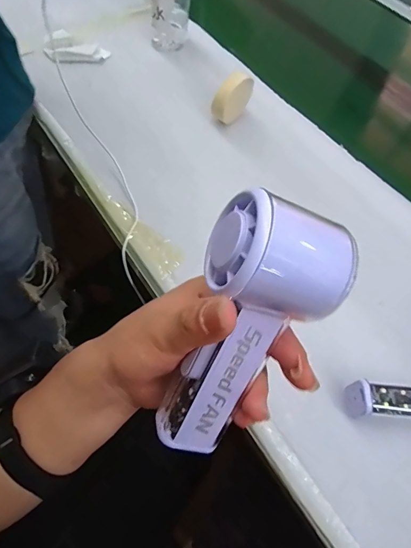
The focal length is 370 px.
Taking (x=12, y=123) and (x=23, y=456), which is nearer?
(x=23, y=456)

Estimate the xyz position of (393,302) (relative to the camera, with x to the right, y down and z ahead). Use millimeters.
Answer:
(200, 30, 411)

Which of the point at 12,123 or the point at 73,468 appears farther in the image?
the point at 12,123

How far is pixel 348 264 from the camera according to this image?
18.1cm

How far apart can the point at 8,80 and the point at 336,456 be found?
471 millimetres

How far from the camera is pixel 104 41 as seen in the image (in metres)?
0.555

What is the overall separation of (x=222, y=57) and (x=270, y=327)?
1.791 ft

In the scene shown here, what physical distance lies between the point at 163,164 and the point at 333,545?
54.5 cm

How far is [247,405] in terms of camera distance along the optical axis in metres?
0.215

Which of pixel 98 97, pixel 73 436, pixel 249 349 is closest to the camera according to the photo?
pixel 249 349

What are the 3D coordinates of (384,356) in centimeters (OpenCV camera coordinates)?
(17.6, 8.1, 38.2)

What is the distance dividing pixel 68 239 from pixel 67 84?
0.425 m

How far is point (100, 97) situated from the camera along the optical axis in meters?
0.553

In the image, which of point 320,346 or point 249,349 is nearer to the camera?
point 249,349

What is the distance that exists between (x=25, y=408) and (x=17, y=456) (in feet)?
0.123

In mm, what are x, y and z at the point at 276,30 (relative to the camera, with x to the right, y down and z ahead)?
(288, -993, 1501)

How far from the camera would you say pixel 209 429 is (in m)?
0.221

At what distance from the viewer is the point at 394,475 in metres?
0.324

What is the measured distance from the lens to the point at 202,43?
1.937 ft

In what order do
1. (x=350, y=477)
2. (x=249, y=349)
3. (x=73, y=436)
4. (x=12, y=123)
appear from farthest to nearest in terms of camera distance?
(x=12, y=123) → (x=350, y=477) → (x=73, y=436) → (x=249, y=349)

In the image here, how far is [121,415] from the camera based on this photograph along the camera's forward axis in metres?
0.279

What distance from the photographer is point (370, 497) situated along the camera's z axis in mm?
312

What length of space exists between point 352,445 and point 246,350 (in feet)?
0.665
